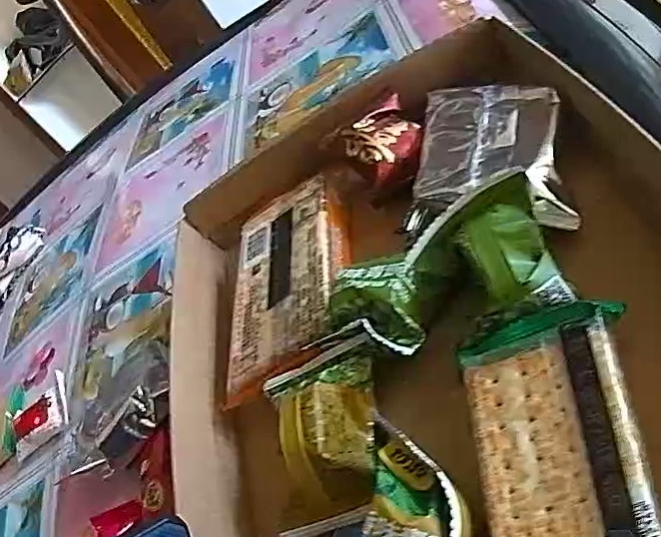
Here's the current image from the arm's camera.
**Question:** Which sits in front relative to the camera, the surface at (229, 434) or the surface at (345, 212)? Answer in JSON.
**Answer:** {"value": "surface at (229, 434)"}

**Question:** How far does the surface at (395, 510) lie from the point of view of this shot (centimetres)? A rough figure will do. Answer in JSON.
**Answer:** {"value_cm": 16}

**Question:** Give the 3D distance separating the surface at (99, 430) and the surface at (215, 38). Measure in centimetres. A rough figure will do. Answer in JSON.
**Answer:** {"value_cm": 54}

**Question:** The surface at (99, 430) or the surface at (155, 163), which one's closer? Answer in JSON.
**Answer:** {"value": "surface at (99, 430)"}

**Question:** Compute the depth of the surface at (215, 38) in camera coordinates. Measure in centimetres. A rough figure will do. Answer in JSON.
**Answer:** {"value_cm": 70}

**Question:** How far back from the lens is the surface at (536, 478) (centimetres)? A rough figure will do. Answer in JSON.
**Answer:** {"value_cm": 16}

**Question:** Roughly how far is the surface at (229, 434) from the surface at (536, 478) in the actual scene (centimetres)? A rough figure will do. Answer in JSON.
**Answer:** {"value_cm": 15}

